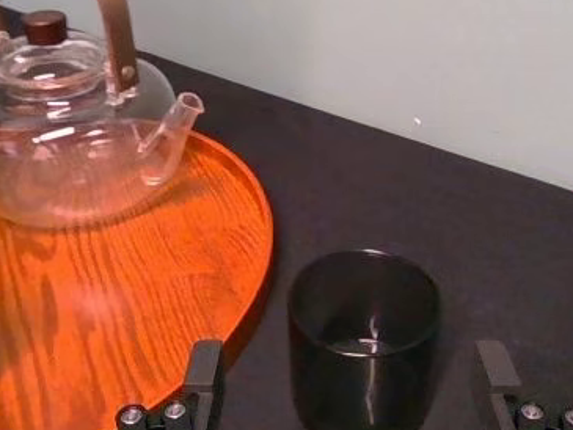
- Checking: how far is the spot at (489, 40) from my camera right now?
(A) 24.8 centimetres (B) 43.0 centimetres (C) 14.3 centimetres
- B
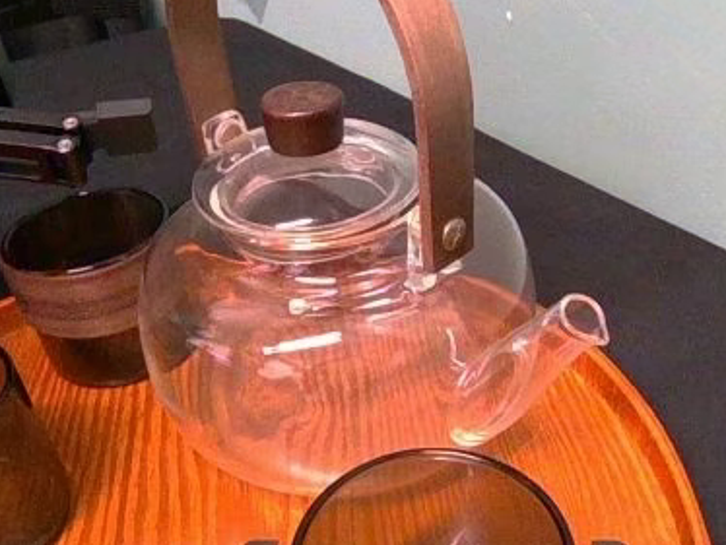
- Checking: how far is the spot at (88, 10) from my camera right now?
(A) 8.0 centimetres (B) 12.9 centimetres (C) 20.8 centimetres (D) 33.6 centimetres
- D
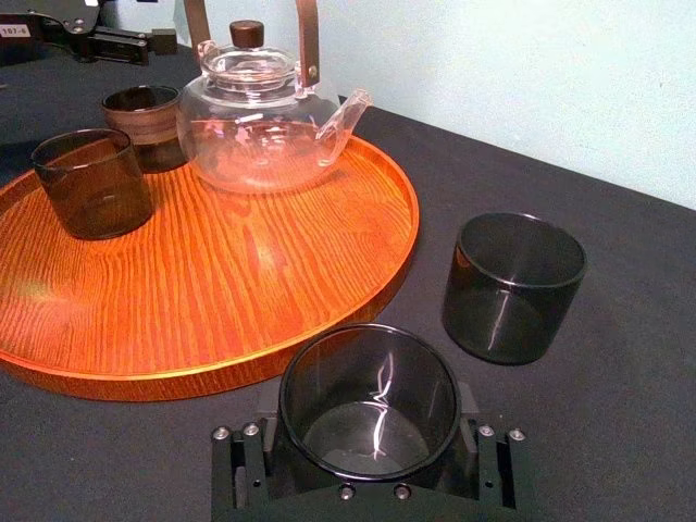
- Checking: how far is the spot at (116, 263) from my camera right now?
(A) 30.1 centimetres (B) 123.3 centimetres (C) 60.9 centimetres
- A
